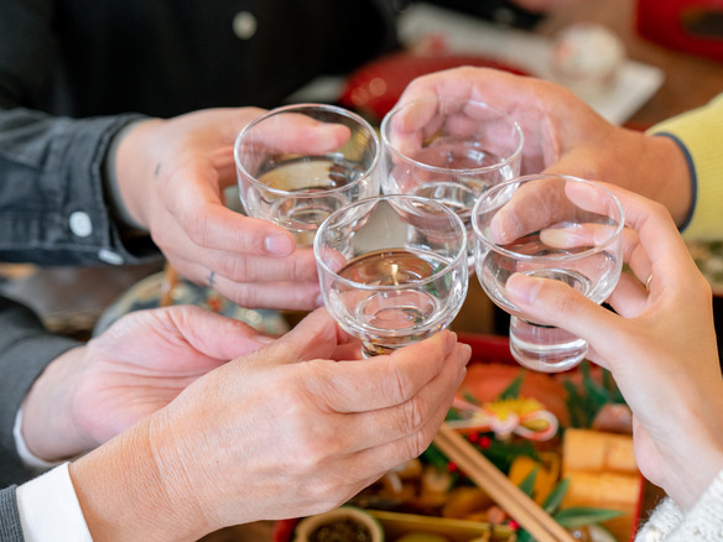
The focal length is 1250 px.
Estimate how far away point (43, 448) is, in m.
0.645
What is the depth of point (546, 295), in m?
0.480
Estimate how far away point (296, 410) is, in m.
0.495
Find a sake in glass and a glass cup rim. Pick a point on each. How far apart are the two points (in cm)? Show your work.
Sake in glass: pixel (547, 251), depth ≈ 57.1 cm
Glass cup rim: pixel (374, 203), depth ≈ 54.2 cm
Gap across the image ≈ 7.9 cm
Depth gap = 57.1 - 54.2 = 2.9 cm
Straight-line distance = sqrt(gap across the image^2 + depth gap^2) = sqrt(7.9^2 + 2.9^2) = 8.4 cm
